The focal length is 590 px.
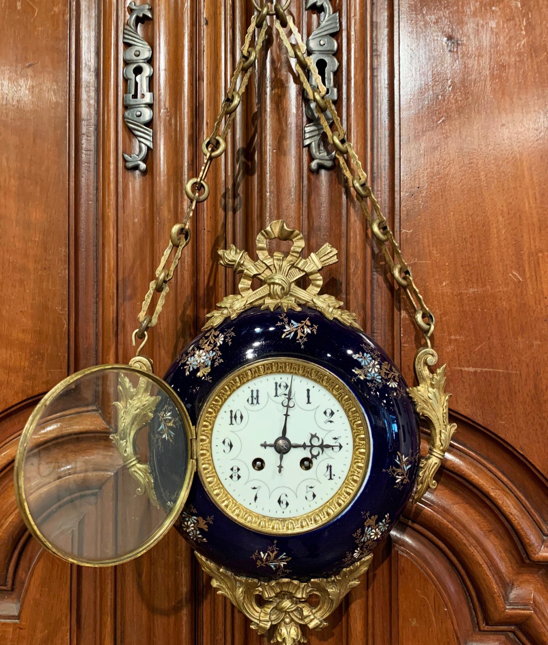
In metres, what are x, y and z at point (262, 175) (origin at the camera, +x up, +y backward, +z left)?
(0.16, -0.65, 0.01)

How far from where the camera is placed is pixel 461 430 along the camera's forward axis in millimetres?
637

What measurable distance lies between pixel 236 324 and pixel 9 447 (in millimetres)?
316

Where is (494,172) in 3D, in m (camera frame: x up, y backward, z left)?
(0.16, -0.64, -0.24)

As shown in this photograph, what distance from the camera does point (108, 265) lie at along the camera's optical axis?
0.66 m

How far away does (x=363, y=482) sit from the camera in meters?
0.52

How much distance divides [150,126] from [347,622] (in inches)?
23.2

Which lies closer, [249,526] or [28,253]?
[249,526]

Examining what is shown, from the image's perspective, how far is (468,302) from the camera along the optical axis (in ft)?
2.09

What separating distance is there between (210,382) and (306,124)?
1.02 ft

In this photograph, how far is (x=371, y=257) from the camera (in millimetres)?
644

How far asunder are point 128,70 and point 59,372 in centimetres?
35

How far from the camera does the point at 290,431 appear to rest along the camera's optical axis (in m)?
0.53

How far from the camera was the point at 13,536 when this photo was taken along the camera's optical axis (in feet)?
2.14

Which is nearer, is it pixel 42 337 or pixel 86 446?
pixel 86 446

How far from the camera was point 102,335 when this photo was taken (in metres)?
0.66

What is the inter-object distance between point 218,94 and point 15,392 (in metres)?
0.41

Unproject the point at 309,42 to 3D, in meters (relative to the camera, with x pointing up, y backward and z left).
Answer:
(0.31, -0.64, -0.04)

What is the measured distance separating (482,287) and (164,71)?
1.39 ft

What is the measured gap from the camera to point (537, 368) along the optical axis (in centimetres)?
62

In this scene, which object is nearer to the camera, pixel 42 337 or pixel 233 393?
pixel 233 393
